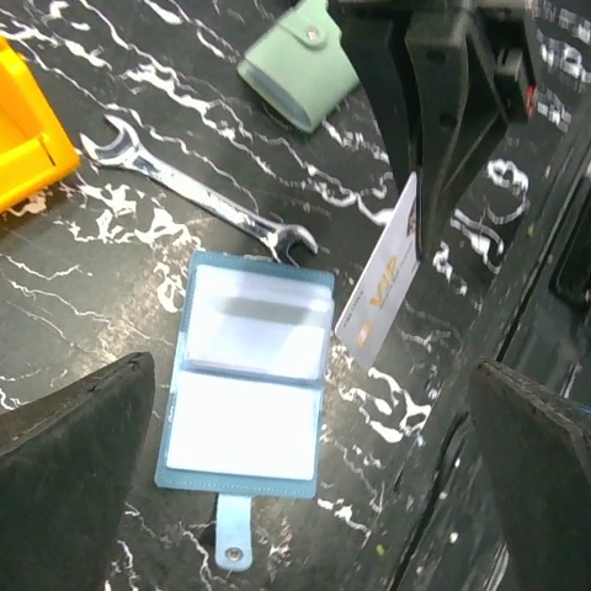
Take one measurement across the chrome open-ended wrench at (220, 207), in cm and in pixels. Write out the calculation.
Real size ≈ 14.8 cm
Opposite edges: (110, 141), (290, 249)
Size in pixels = sqrt((290 - 110)^2 + (249 - 141)^2) = 210 px
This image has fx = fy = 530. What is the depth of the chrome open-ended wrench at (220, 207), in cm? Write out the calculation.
Depth = focal length * real size / size in pixels = 530 * 14.8 / 210 = 37.4 cm
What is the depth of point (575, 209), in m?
0.492
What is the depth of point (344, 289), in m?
0.405
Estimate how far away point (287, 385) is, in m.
0.362
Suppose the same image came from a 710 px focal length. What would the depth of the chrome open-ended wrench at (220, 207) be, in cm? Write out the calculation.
Depth = focal length * real size / size in pixels = 710 * 14.8 / 210 = 50.0 cm
